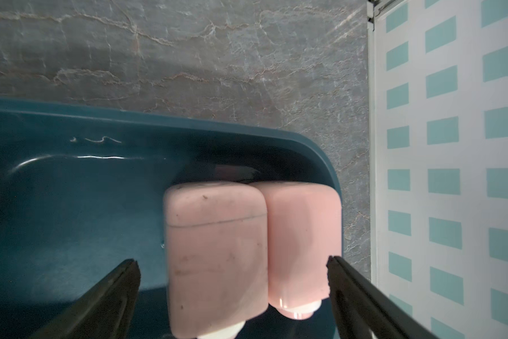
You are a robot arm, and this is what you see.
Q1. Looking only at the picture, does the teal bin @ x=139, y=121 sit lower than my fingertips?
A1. no

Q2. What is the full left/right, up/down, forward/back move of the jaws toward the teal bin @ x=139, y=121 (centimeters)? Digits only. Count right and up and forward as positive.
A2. [-4.7, 6.4, 3.1]

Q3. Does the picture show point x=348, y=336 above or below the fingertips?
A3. below

